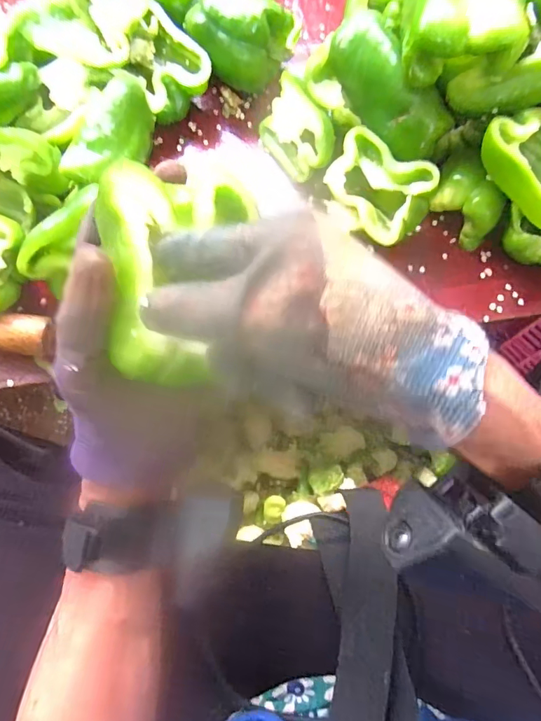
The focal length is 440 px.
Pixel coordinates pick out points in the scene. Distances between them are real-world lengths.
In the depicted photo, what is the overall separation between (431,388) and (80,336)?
15.0cm

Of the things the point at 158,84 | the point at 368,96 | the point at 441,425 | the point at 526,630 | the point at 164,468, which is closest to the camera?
the point at 441,425

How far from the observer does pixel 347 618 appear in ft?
0.914

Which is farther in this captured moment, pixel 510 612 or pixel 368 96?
pixel 368 96

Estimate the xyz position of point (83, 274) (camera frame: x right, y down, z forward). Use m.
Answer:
(-0.080, -0.037, 0.187)

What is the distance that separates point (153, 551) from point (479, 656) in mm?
221

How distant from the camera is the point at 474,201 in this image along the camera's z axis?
35.9cm

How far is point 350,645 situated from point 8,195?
0.431 m

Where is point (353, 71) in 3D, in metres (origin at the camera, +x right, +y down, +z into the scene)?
(0.068, -0.237, 0.361)

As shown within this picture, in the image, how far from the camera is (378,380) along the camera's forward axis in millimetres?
152

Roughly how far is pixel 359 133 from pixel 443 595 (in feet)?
1.178

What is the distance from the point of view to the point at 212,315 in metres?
0.168

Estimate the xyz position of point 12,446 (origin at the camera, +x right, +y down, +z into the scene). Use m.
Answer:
(-0.198, 0.066, 0.336)

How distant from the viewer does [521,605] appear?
28.2cm

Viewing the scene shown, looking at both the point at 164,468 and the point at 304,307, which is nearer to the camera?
the point at 304,307

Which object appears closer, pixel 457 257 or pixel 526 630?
pixel 526 630

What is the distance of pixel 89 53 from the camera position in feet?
1.274

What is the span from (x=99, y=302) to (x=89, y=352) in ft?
0.086

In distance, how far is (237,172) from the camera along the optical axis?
0.471 meters

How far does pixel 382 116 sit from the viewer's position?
0.363m

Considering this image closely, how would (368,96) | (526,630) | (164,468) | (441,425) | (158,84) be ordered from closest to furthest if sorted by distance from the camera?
(441,425)
(164,468)
(526,630)
(368,96)
(158,84)

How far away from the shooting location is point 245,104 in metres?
0.441

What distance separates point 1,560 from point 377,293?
33.9cm
